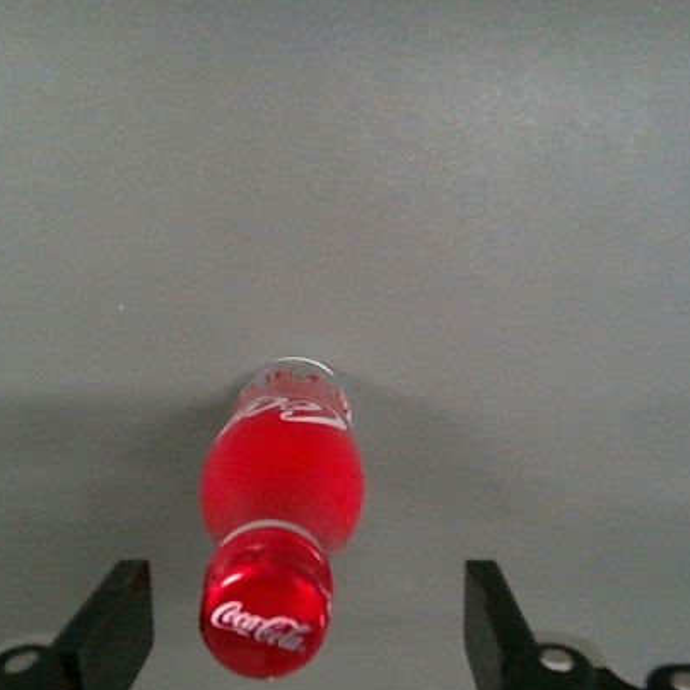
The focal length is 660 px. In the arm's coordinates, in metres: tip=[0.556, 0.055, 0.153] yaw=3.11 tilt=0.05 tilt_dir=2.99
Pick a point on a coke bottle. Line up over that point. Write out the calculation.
Coke bottle: pixel (282, 484)
Spot straight below the gripper: (299, 582)
Offset right in the image ≈ -0.004 m
Offset up in the image ≈ 0.015 m
Image right, in the arm's axes = (cos(yaw), sin(yaw)) = (cos(3.11), sin(3.11)) = (-1.000, 0.032)
Image up, in the arm's axes = (-sin(yaw), cos(yaw)) = (-0.032, -1.000)
Move = offset right · image right + offset up · image up = -0.004 · (-1.000, 0.032) + 0.015 · (-0.032, -1.000) = (0.004, -0.015) m
New position = tip + move = (0.556, 0.055) + (0.004, -0.015) = (0.560, 0.040) m
Distance to move = √(0.004² + (-0.015)²) = 0.016 m
Lined up to begin with (within 0.02 m)? 0.016 < 0.02, so yes
